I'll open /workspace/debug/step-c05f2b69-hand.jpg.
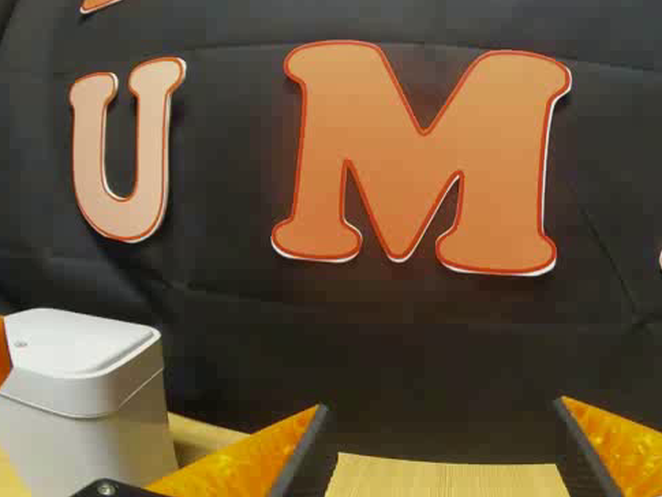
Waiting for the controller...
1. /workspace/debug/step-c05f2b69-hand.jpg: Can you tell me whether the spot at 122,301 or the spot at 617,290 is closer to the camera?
The spot at 617,290 is nearer the lens.
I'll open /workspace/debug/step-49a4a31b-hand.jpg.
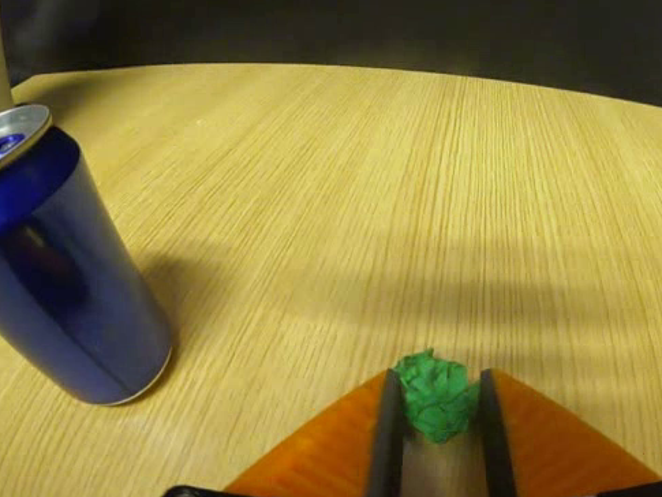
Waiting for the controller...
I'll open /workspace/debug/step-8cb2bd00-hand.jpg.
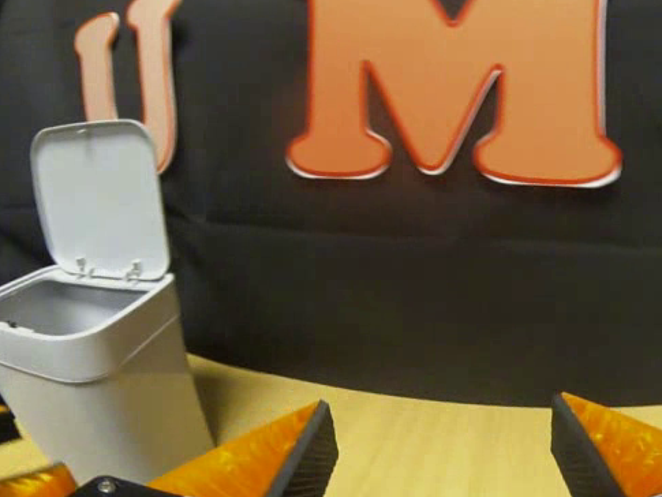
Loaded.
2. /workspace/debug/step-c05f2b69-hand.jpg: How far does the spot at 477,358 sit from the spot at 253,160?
The distance is about 51 centimetres.
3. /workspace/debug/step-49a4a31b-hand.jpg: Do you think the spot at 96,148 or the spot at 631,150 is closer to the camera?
The spot at 631,150, by the look of it.
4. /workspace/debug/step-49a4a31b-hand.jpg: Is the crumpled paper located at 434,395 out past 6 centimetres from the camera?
yes
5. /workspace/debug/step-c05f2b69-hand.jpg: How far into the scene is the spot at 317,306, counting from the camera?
Approximately 70 centimetres.
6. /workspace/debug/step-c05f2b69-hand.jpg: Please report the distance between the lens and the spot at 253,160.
Somewhere near 68 centimetres.
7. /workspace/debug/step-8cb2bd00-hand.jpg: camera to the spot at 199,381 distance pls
About 79 centimetres.
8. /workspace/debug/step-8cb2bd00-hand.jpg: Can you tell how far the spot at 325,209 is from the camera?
Estimated at 64 centimetres.
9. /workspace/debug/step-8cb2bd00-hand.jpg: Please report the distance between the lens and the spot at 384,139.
Close to 56 centimetres.
